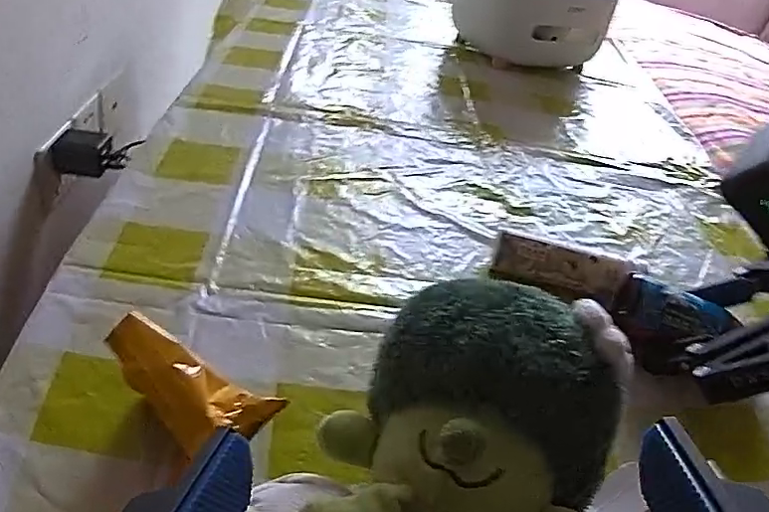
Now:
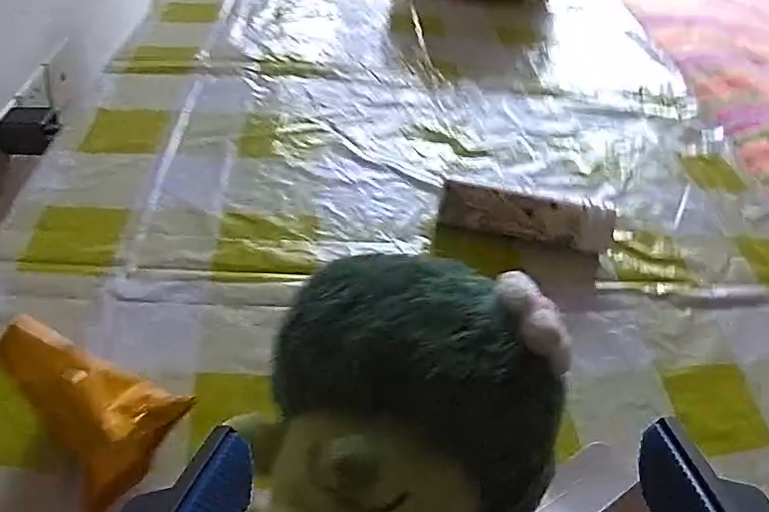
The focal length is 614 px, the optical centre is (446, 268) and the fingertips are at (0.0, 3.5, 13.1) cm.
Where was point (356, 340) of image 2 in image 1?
[463, 344]
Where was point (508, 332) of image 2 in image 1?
[587, 343]
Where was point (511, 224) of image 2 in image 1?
[557, 274]
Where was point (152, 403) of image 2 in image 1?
[247, 401]
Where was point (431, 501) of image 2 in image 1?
[517, 481]
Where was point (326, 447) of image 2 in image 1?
[436, 430]
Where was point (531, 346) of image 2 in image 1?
[603, 356]
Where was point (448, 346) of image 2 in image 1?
[541, 350]
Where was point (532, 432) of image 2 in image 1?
[598, 430]
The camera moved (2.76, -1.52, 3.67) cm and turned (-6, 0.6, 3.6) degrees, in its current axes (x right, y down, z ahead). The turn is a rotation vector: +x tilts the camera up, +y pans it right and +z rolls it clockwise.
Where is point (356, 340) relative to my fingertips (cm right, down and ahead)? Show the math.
In image 1: (463, 344)
Lens distortion: small
With the camera's turn undone = (463, 344) rotated by (6, -0.6, -3.6) degrees = (459, 278)
Disparity in x = 459 - 356 = 103 px
Pixels from centre = 459 - 446 = 13 px
Depth = (focal length * move right - pixels from centre * move ahead) / disparity = (614 * 2.76 - 13 * 3.67) / 103 = (1694.64 - 47.71) / 103 = 1646.93 / 103 = 16.0 cm
Right of the camera = (x - centre x) * depth / focal length = (356 - 446) * 16.0 / 614 = -2.3 cm
Down from the camera = (y - centre y) * depth / focal length = (340 - 268) * 16.0 / 614 = 1.9 cm
Offset = (right, down, depth) - fingertips = (-2.3, 1.9, 16.0) - (0.0, 3.5, 13.1) = (-2.3, -1.6, 2.9) cm
If I closed now, would that point be between the fingertips? no
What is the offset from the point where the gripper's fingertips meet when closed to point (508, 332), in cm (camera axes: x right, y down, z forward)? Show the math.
In image 1: (587, 343)
Lens distortion: small
With the camera's turn undone = (587, 343) rotated by (6, -0.6, -3.6) degrees = (582, 270)
Disparity in x = 582 - 508 = 74 px
Pixels from centre = 582 - 446 = 136 px
Depth = (focal length * move right - pixels from centre * move ahead) / disparity = (614 * 2.76 - 136 * 3.67) / 74 = (1694.64 - 499.12) / 74 = 1195.52 / 74 = 16.2 cm
Right of the camera = (x - centre x) * depth / focal length = (508 - 446) * 16.2 / 614 = 1.6 cm
Down from the camera = (y - centre y) * depth / focal length = (332 - 268) * 16.2 / 614 = 1.7 cm
Offset = (right, down, depth) - fingertips = (1.6, 1.7, 16.2) - (0.0, 3.5, 13.1) = (1.6, -1.8, 3.1) cm
If I closed now, would that point be between the fingertips? no
